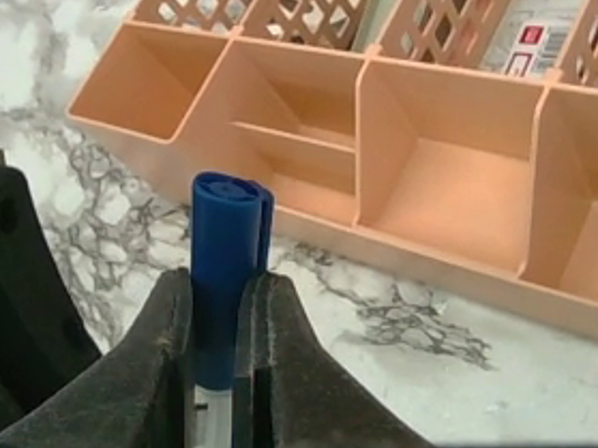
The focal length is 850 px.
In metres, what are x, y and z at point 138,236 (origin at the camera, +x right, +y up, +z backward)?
(-0.095, -0.007, -0.497)

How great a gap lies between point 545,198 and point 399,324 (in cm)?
9.8

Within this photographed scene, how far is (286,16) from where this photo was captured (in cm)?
43.6

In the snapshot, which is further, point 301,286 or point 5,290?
point 301,286

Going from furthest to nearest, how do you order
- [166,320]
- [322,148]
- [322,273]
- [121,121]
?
[121,121] → [322,273] → [322,148] → [166,320]

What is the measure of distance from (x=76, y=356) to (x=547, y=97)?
202 mm

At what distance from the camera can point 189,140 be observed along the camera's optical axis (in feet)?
1.305

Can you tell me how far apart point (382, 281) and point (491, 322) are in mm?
58

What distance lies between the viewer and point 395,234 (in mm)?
387

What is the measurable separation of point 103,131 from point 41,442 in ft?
1.206

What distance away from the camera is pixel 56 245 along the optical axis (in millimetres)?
527

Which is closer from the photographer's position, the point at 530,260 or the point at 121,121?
the point at 530,260

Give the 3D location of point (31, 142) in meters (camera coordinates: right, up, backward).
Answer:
(-0.191, 0.058, -0.591)

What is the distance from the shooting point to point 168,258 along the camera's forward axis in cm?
47.9

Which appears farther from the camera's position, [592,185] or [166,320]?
[592,185]

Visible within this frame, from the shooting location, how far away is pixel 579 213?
36.7 cm

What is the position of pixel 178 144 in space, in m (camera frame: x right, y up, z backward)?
(-0.056, 0.037, -0.394)

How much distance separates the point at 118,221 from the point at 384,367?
203 millimetres

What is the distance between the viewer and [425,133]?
1.302ft

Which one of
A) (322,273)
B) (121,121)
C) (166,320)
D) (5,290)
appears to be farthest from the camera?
(121,121)

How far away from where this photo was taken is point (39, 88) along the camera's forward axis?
2.025ft

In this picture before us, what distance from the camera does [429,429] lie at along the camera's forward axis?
0.366m

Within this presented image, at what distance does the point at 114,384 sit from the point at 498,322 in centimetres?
30.3
